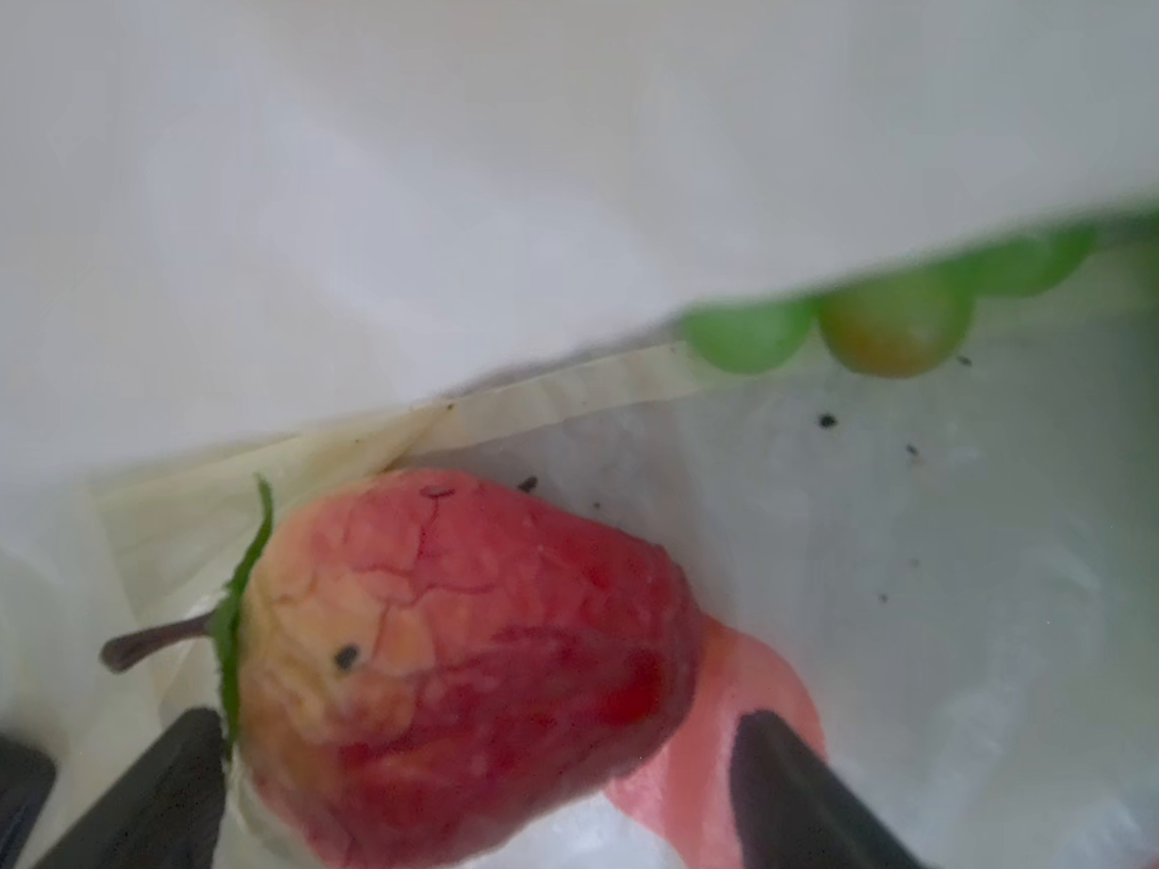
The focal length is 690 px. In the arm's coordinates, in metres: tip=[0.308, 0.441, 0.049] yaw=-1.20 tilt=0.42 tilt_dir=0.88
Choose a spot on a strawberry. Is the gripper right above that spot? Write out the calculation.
Strawberry: pixel (463, 656)
Going straight down, the gripper lands at: (491, 748)
Error right in the image ≈ -0.002 m
Error up in the image ≈ 0.017 m
Image right, in the arm's axes = (cos(yaw), sin(yaw)) = (cos(-1.20), sin(-1.20)) = (0.362, -0.932)
Image up, in the arm's axes = (-sin(yaw), cos(yaw)) = (0.932, 0.362)
Move = error right × image right + error up × image up = -0.002 × (0.362, -0.932) + 0.017 × (0.932, 0.362) = (0.015, 0.008) m
New position = tip + move = (0.308, 0.441) + (0.015, 0.008) = (0.323, 0.449) m
Length of the move = √(0.015² + 0.008²) = 0.017 m
Lined up (within 0.02 m)? 0.017 < 0.02, so yes
